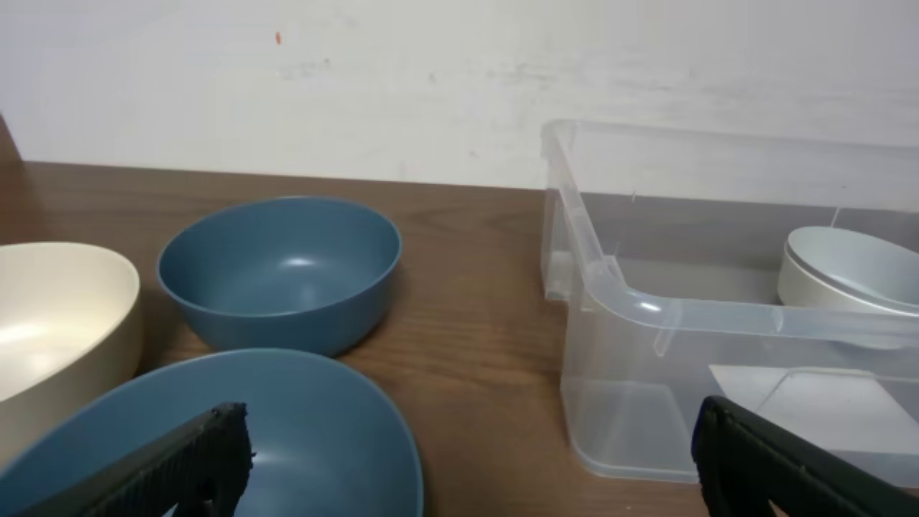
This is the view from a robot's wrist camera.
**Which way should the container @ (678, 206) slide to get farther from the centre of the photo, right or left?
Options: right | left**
right

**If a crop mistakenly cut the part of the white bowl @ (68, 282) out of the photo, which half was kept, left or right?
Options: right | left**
right

